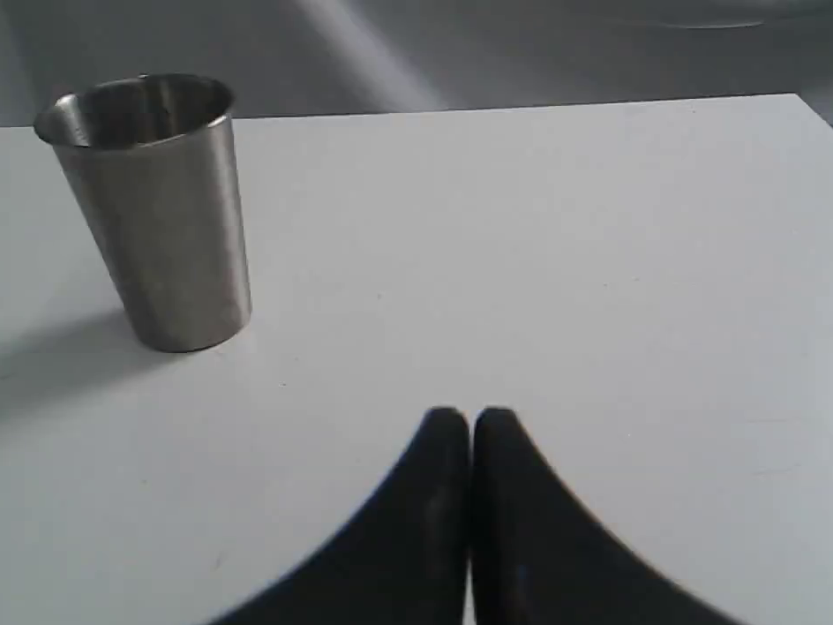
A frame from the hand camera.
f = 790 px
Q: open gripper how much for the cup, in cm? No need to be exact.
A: About 7 centimeters, judging by the image.
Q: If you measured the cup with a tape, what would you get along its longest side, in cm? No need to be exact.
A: Somewhere around 14 centimeters.
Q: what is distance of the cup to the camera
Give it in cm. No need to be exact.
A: Approximately 35 centimeters.
